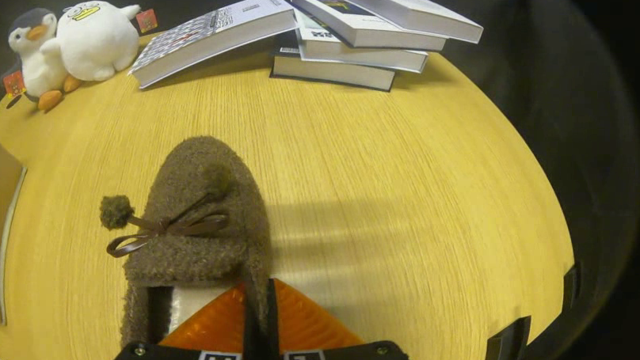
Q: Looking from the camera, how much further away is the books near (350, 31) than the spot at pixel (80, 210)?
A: 6.9 cm
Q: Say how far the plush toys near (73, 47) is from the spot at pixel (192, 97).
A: 26.4 cm
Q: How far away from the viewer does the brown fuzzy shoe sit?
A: 13.5 cm
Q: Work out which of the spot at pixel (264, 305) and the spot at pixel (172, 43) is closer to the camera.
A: the spot at pixel (264, 305)
